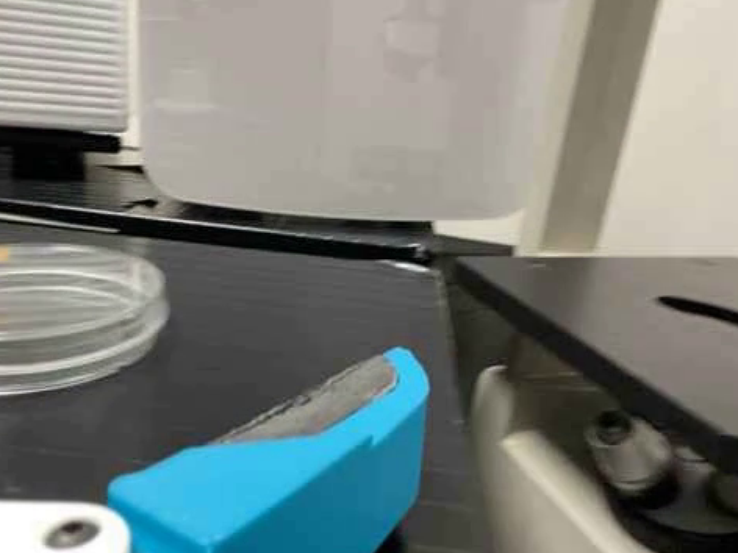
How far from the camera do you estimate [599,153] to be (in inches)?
13.98

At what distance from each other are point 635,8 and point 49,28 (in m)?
0.38

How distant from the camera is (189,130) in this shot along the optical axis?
0.42 metres

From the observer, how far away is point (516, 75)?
15.92 inches

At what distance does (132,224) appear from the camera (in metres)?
0.41

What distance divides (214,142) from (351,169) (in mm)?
87

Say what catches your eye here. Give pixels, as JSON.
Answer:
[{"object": "petri dish", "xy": [16, 317]}]

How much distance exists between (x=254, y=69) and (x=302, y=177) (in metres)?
0.07

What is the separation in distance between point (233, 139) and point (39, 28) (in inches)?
6.82

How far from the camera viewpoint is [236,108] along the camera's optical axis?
16.49 inches

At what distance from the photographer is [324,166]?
1.402 ft

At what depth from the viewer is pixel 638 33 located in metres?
0.35

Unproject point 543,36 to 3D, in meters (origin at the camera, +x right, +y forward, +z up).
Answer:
(0.098, 0.398, 0.136)

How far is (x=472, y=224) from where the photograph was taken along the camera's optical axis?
1.402ft

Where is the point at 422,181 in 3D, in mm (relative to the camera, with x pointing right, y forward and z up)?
(33, 423, 58)
